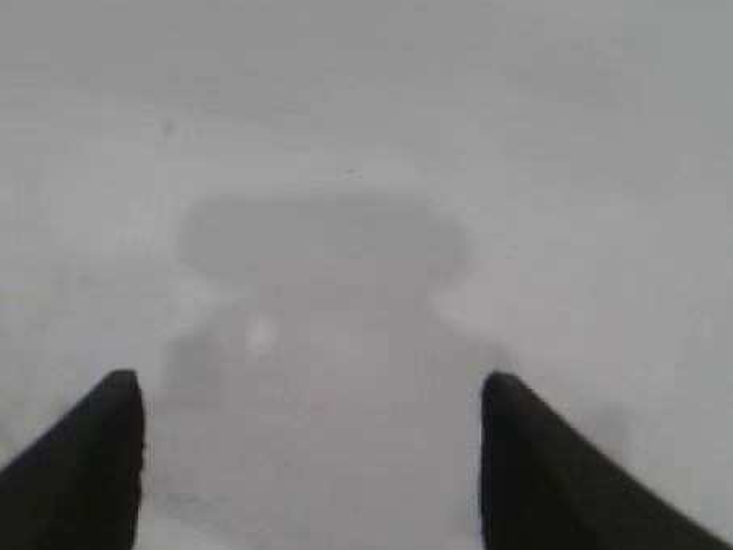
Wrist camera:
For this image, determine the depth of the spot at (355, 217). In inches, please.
approx. 10.7 inches
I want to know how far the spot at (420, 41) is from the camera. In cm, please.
approx. 27.9 centimeters
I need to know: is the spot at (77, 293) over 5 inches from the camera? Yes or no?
yes
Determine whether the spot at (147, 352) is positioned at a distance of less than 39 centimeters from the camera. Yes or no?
yes
